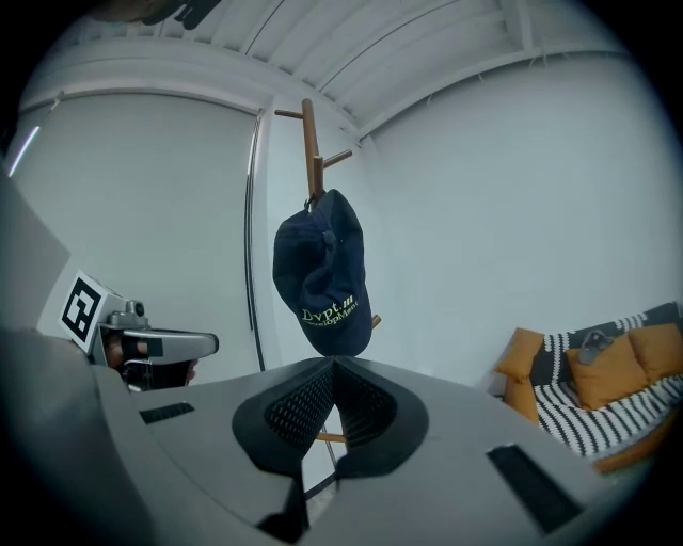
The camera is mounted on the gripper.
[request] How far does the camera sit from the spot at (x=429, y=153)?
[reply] That's 101.9 centimetres.
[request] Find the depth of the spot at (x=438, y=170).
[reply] Approximately 99.7 centimetres.
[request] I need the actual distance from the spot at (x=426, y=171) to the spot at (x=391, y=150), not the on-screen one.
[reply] Looks like 42.8 centimetres.
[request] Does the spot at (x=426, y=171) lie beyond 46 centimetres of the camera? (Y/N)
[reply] Y
